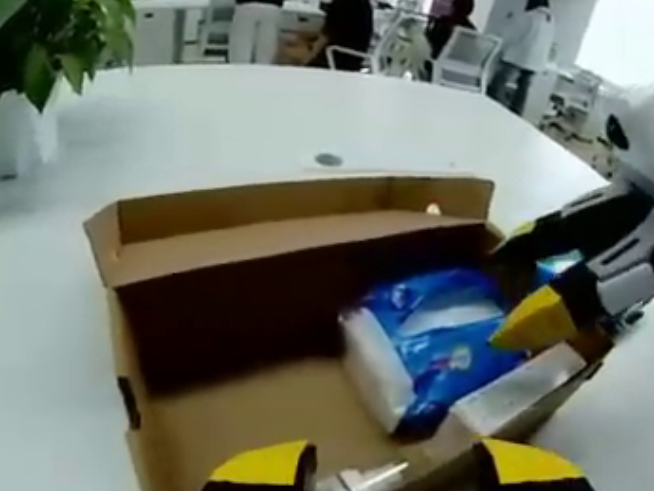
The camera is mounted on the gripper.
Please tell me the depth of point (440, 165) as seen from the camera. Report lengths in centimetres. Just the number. 61.4
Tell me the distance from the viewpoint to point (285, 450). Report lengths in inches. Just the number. 4.1
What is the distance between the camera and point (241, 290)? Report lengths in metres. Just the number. 0.248
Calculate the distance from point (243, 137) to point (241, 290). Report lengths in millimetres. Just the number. 401
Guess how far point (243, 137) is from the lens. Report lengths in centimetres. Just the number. 59.2
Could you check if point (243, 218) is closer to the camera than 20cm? no
